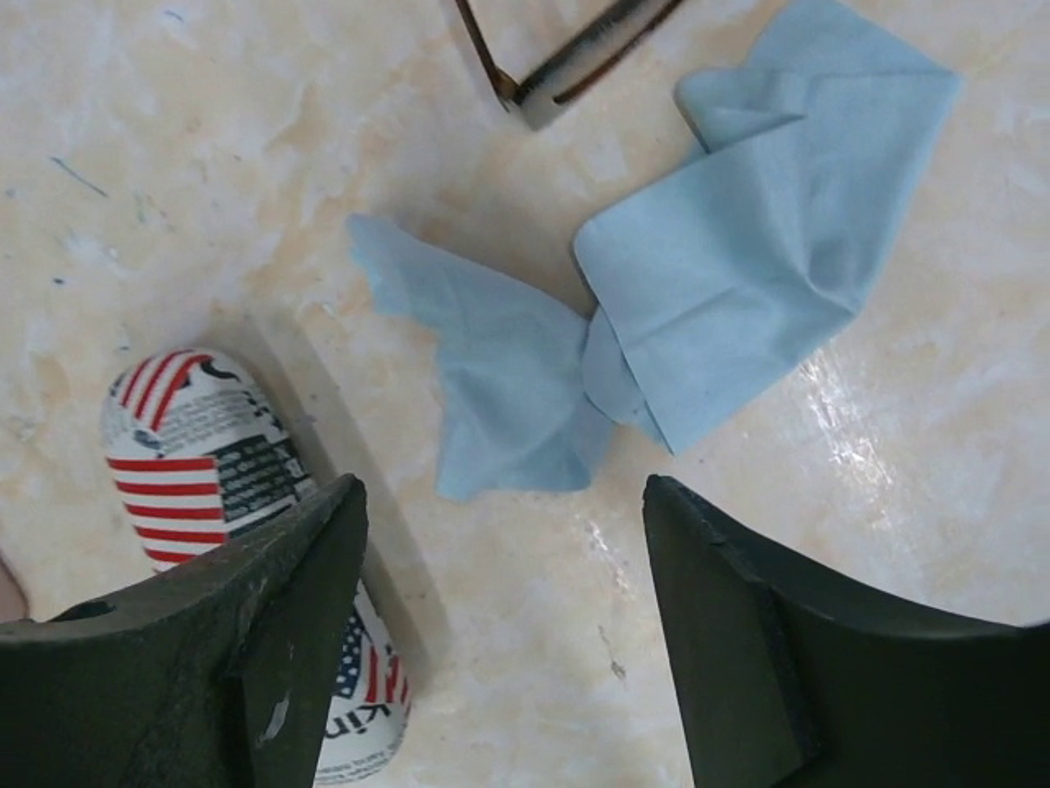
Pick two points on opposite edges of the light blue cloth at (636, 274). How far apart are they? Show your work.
Actual span ~ 16.1 cm
Edge pixels: (442, 370), (940, 126)
Apparent span = sqrt((940 - 442)**2 + (370 - 126)**2) = 555 px
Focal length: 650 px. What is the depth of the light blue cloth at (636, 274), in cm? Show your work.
Depth = focal length * actual span / apparent span = 650 * 16.1 / 555 = 18.9 cm
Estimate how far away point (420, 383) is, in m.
0.22
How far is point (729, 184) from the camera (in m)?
0.18
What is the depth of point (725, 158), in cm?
18.0
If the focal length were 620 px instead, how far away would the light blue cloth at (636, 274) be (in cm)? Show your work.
Depth = focal length * actual span / apparent span = 620 * 16.1 / 555 = 18.0 cm
